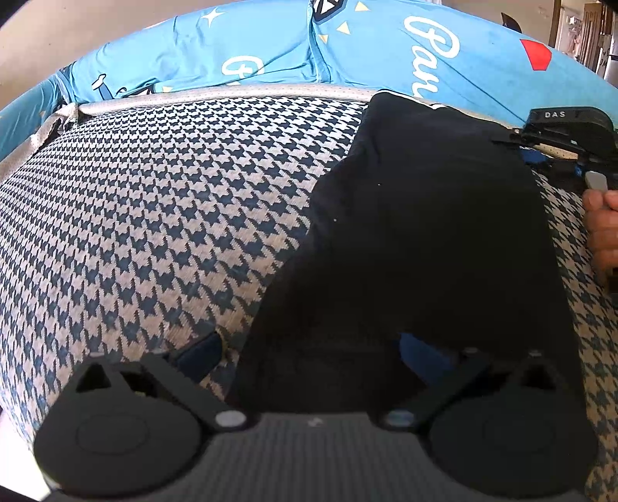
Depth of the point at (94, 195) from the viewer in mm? Its depth is about 254 mm.
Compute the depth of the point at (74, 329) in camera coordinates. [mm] Somewhere near 148 mm.
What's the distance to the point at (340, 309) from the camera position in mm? 156 mm or so.
